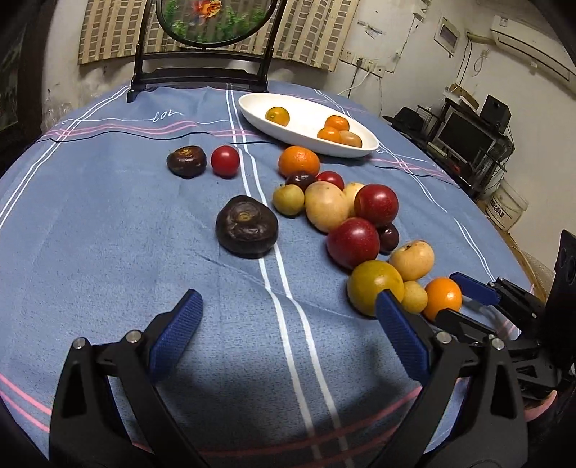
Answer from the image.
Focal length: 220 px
If the monitor and the big dark fruit @ (247, 230) were towed in a line straight toward the camera, would the big dark fruit @ (247, 230) be in front? Answer: Yes
If a hand at the photo's centre retreats from the monitor, does it go right or left? Answer: Left
In the picture, if the monitor slid a little to the left, would the sideways gap between the monitor and the big dark fruit @ (247, 230) widen? Answer: No
Of the big dark fruit @ (247, 230) and the monitor, is the big dark fruit @ (247, 230) the one that isn't nearer the camera? Answer: No
